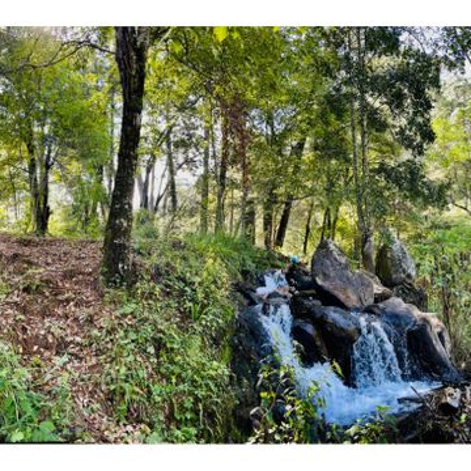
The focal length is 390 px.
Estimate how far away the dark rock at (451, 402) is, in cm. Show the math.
Opposite edges: (450, 386), (450, 414)
Actual span ≈ 20.2 cm
Span in the image = 414 - 386 = 28 px
Depth = focal length * actual span / span in the image = 390 * 20.2 / 28 = 281.4 cm
